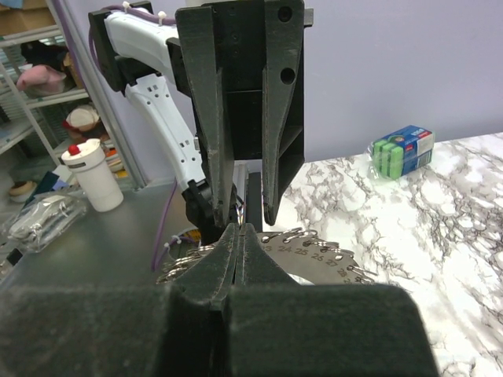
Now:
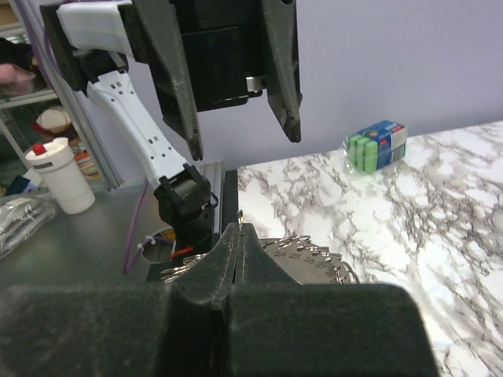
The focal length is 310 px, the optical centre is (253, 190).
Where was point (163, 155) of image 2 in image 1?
[193, 159]
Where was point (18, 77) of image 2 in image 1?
[50, 77]
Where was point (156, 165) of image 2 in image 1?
[185, 168]
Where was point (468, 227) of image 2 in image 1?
[497, 237]
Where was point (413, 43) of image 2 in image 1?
[442, 47]
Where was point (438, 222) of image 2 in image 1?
[465, 231]
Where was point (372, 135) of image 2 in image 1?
[398, 141]
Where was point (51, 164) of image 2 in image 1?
[84, 164]
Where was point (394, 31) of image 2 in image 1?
[423, 36]
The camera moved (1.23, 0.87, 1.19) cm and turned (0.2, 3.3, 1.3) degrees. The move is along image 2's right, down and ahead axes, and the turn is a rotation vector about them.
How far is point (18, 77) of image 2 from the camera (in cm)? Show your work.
Match in image 1: (50, 77)
Lens distortion: small
Corrected for the turn = (50, 77) rotated by (-0.2, -3.3, -1.3) degrees = (21, 79)
Disparity in x = 21 − 18 = 3 px, too small to triangulate
Depth ≈ 197.5 cm
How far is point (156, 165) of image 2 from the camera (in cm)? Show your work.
Match in image 1: (185, 168)
Lens distortion: small
Corrected for the turn = (185, 168) rotated by (-0.2, -3.3, -1.3) degrees = (166, 171)
Disparity in x = 166 − 156 = 10 px
Pixels from centre = 166 − 253 = -87 px
Depth = (focal length × move right − pixels from centre × move ahead) / disparity = (310 × 1.23 − (-87) × 1.19) / 10 = (381.3 − (-103.53)) / 10 = 484.83 / 10 = 48.5 cm
